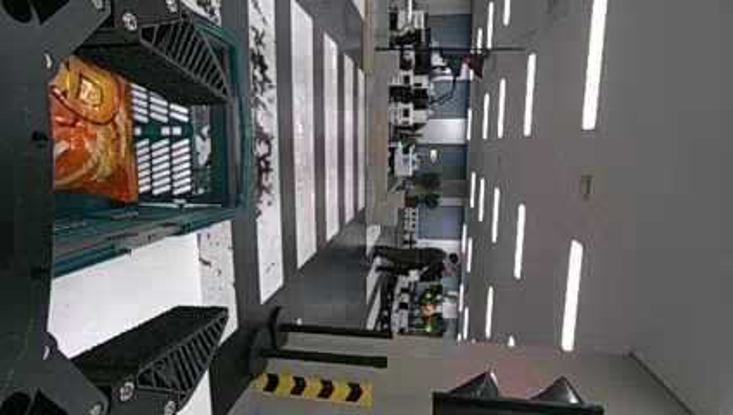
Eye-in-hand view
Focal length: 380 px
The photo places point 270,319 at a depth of 2.73 metres.
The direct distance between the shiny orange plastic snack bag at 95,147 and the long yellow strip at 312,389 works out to 2.45 metres.
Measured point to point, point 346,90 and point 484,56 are 2.52 metres apart.
